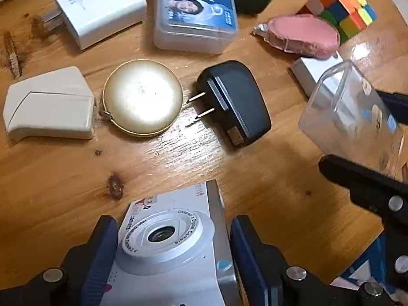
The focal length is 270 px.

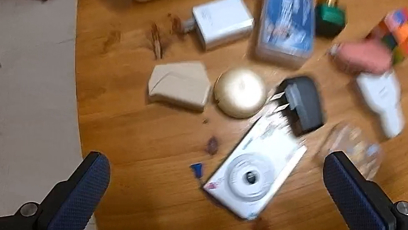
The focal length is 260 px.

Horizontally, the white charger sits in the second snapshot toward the right.
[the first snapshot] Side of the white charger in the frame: left.
